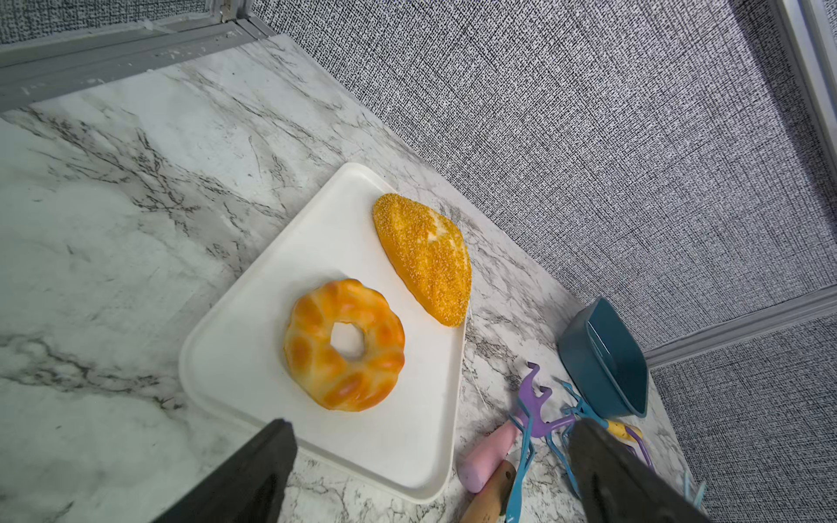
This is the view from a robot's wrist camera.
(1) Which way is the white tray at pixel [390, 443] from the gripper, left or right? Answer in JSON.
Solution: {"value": "left"}
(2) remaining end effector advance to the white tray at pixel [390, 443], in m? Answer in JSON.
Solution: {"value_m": 0.089}
